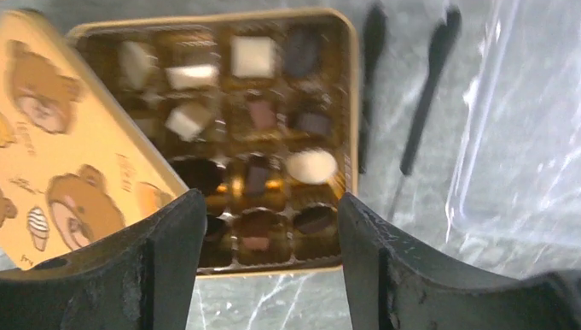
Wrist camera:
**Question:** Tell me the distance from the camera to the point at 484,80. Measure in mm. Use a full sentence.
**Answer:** The point at 484,80 lies at roughly 294 mm from the camera.

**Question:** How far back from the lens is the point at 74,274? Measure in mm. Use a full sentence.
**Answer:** The point at 74,274 appears at a camera distance of 65 mm.

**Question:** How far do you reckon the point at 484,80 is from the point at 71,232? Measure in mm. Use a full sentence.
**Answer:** The direct distance between the point at 484,80 and the point at 71,232 works out to 329 mm.

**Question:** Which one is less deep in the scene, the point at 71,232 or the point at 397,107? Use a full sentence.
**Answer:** Looking at the point at 71,232 and the point at 397,107, the camera sits closer to the point at 71,232.

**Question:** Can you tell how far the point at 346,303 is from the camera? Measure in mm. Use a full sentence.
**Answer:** From where the picture was taken, the point at 346,303 is about 348 mm away.

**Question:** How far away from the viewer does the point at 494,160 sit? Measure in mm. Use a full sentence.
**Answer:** The point at 494,160 has a depth from the camera of 313 mm.

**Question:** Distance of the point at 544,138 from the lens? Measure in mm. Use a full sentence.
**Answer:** The point at 544,138 lies at roughly 309 mm from the camera.

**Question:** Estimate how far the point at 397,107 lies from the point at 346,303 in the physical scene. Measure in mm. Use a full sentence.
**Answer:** The segment joining the point at 346,303 and the point at 397,107 has a length of 186 mm.

